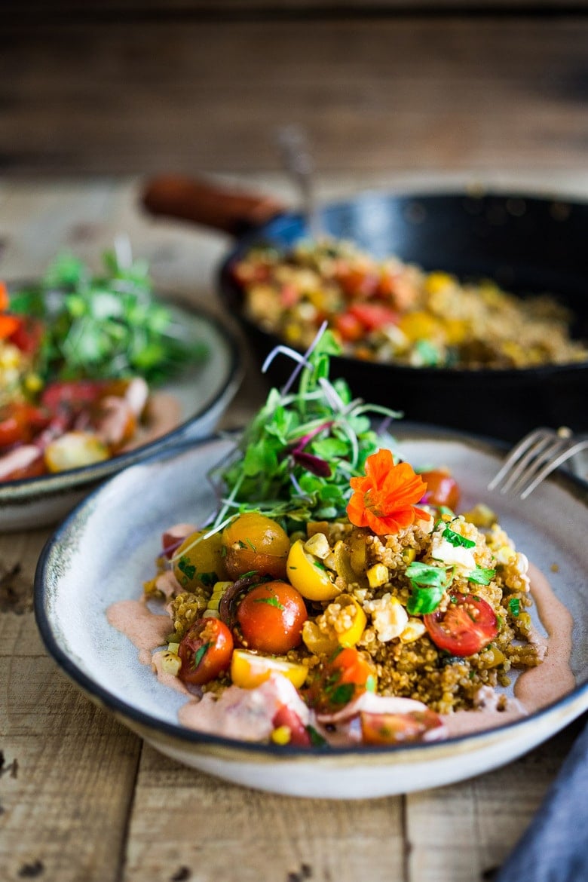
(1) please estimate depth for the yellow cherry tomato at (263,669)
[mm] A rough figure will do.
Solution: 497 millimeters
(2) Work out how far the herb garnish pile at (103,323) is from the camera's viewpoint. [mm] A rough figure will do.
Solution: 781 millimeters
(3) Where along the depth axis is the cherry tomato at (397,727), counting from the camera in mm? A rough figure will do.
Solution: 479 millimeters
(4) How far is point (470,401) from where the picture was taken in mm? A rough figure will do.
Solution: 655 millimeters
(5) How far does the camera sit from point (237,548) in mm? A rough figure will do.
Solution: 542 millimeters
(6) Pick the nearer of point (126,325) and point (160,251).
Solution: Point (126,325)
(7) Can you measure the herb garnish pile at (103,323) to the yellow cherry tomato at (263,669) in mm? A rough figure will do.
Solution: 338 millimeters
